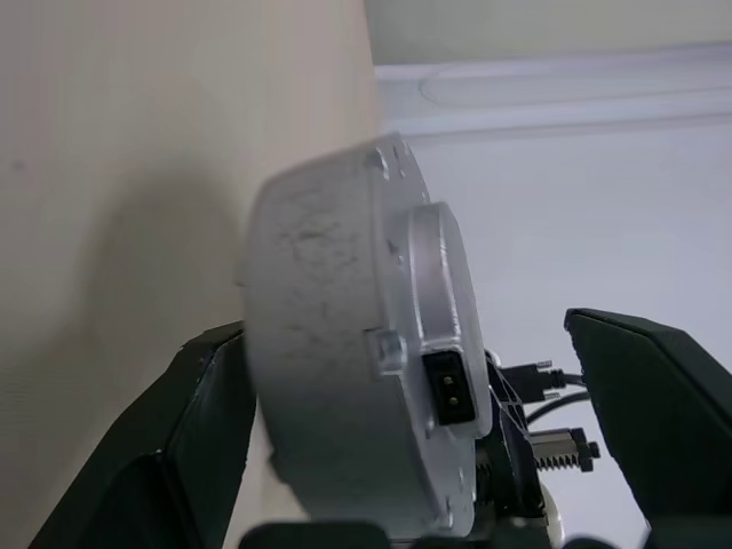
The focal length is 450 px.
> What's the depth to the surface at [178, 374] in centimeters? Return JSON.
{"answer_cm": 7.1}
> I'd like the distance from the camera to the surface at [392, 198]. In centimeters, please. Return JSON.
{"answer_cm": 8.7}
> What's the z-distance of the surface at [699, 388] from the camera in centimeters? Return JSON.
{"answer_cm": 6.4}
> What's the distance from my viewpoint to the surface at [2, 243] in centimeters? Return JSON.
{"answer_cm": 7.7}
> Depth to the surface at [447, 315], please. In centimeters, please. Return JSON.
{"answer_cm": 8.2}
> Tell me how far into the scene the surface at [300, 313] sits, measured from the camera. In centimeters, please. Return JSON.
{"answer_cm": 7.6}
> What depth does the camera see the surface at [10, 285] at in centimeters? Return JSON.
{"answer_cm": 7.8}
